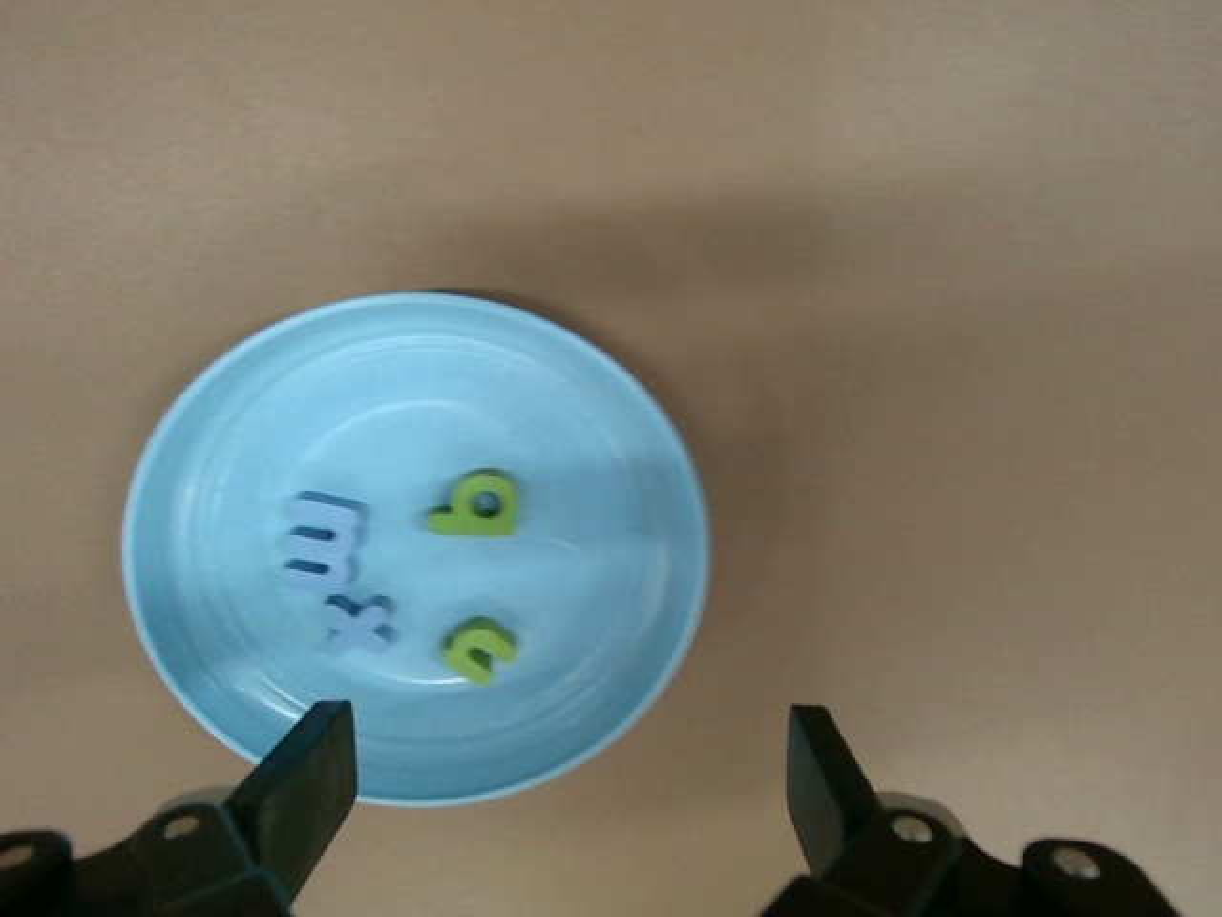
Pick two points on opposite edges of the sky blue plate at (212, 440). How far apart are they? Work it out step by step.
Real size ≈ 19.8 cm
Edge pixels: (144, 451), (690, 642)
Apparent size = √((690 − 144)² + (642 − 451)²) = 578 px
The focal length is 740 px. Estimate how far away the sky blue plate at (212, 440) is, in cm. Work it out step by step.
Distance from the camera = focal length × real size / apparent size = 740 × 19.8 / 578 = 25.3 cm
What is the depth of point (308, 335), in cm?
23.6
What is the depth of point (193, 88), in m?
0.23
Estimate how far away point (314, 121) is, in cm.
23.3
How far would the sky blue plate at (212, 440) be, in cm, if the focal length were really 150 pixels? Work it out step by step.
Distance from the camera = focal length × real size / apparent size = 150 × 19.8 / 578 = 5.1 cm
